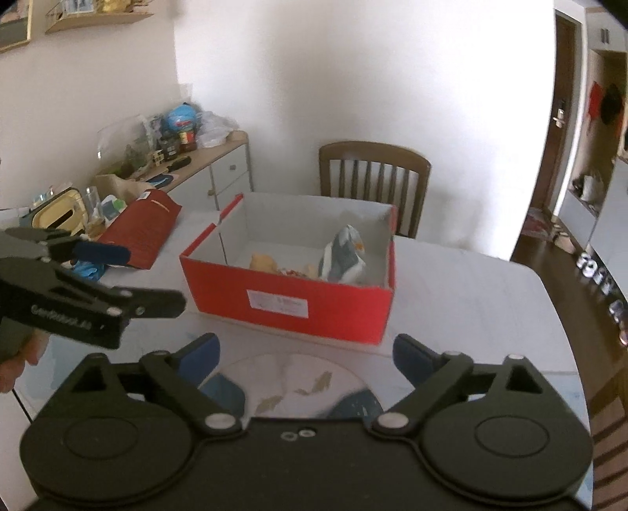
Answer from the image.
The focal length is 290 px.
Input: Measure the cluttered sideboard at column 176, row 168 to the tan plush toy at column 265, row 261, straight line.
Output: 27.1 inches
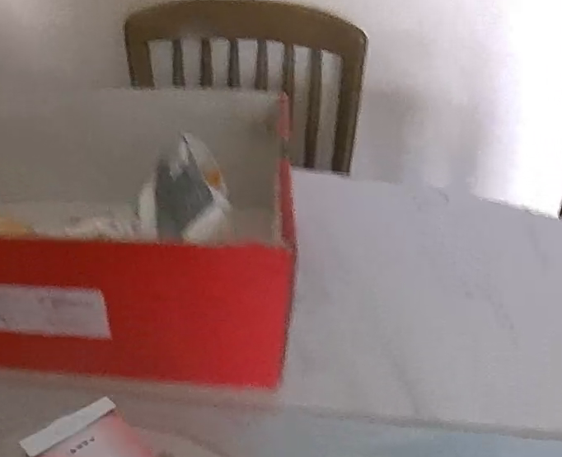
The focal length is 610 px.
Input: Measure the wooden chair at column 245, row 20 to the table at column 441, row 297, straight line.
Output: 31.9 inches
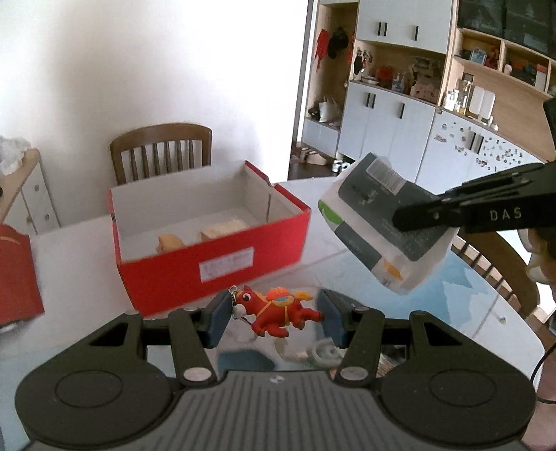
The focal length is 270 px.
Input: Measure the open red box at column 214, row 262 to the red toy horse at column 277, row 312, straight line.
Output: 8.3 inches
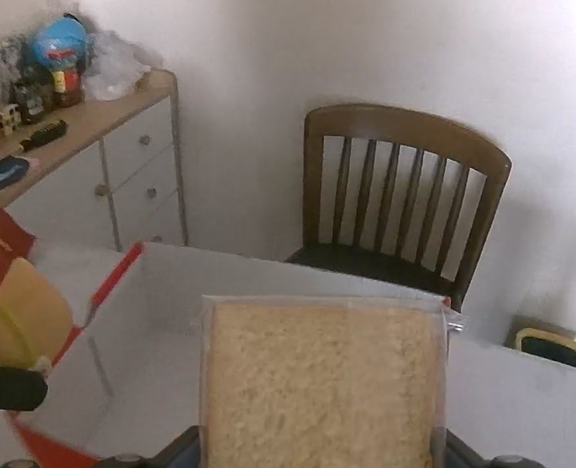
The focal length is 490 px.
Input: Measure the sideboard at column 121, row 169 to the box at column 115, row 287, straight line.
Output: 26.0 inches
